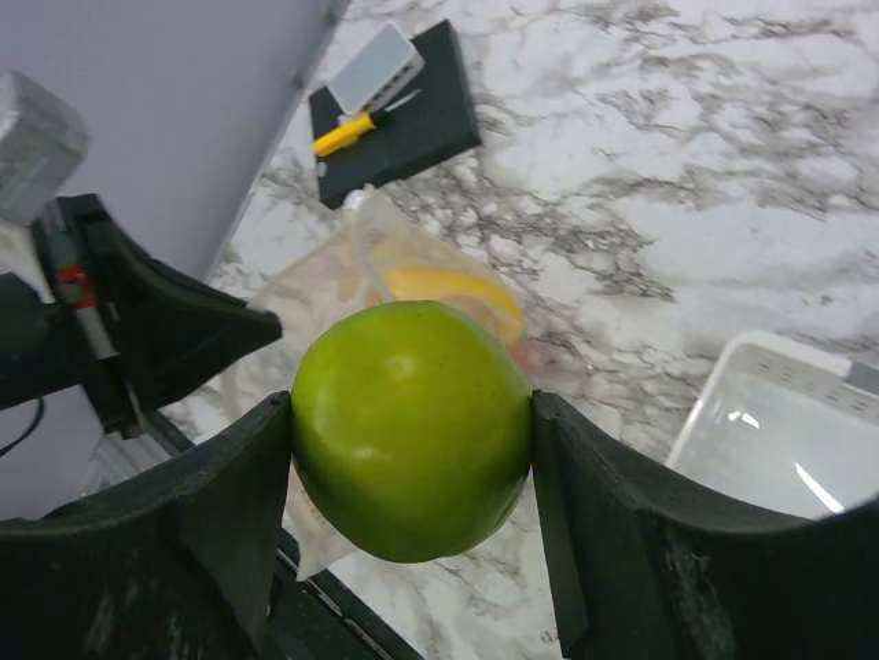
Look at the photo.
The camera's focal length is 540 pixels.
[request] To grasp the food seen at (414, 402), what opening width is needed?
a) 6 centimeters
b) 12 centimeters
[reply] a) 6 centimeters
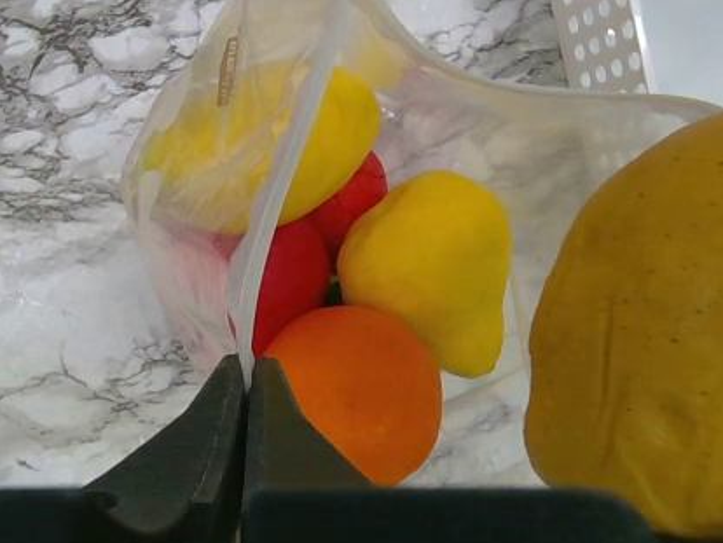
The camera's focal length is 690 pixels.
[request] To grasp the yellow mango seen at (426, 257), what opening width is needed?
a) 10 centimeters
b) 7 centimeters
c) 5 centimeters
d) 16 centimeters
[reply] b) 7 centimeters
